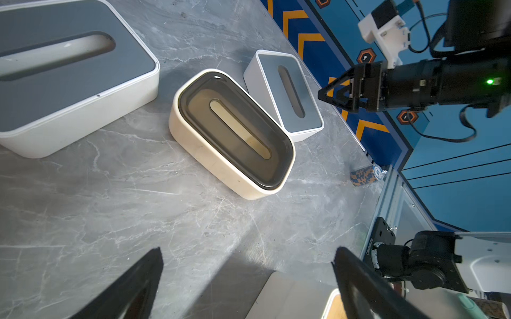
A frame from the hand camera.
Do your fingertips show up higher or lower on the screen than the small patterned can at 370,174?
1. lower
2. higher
1.
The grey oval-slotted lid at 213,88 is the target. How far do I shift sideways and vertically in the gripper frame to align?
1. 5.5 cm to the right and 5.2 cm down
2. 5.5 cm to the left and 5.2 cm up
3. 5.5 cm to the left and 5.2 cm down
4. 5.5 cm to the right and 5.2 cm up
2.
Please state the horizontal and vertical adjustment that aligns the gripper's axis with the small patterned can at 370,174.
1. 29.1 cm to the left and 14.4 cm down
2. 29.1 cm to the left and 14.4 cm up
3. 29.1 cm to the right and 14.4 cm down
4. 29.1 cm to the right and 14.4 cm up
3.
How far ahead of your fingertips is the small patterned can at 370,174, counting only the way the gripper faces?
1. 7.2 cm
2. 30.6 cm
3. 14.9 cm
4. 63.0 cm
2.
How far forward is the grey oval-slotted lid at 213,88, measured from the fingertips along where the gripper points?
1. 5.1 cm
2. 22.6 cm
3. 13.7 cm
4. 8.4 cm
2.
